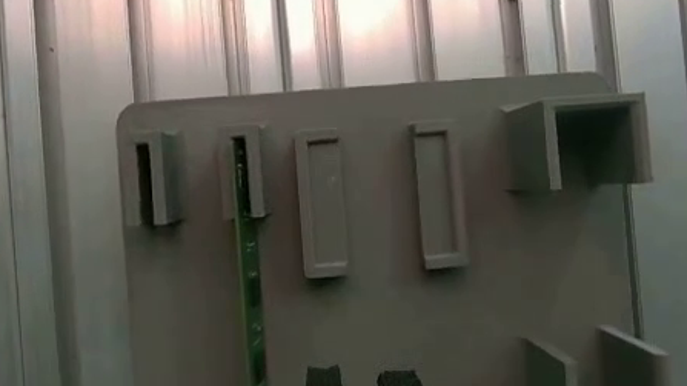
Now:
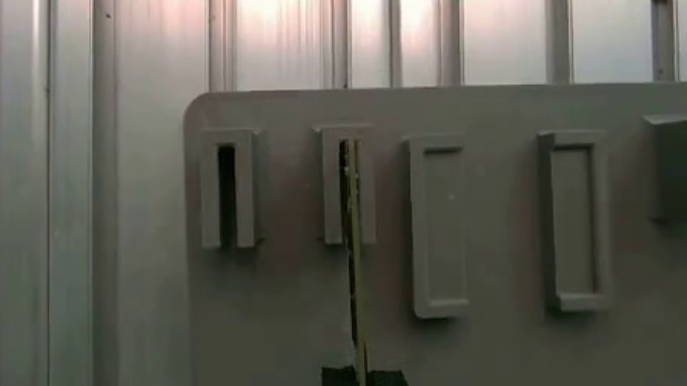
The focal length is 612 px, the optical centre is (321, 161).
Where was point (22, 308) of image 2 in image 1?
out of view
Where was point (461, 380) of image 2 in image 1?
[354, 326]
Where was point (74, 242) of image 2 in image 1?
[33, 235]
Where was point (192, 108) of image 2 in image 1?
[121, 118]
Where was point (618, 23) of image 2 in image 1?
[471, 22]
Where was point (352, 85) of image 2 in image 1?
[250, 90]
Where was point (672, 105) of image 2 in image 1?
[518, 87]
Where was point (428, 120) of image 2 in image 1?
[311, 115]
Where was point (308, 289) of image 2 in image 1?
[222, 260]
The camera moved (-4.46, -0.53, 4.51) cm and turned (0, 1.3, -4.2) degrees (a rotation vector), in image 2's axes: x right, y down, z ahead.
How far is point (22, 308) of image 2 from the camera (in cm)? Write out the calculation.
Match in image 1: out of view, so can't triangulate
Estimated depth ≈ 20.5 cm
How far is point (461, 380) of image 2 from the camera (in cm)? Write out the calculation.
Match in image 1: (354, 326)
Lens distortion: small
Without the rotation = (354, 326) rotated by (0, -1.3, 4.2) degrees = (328, 327)
Parallax in x = 328 - 461 = -133 px
Pixels from centre = 328 - 321 = 7 px
Depth = (focal length * move right - pixels from centre * move ahead) / parallax = (612 * (-4.46) - 7 * 4.51) / (-133) = (-2729.52 - 31.57) / (-133) = -2761.09 / (-133) = 20.8 cm
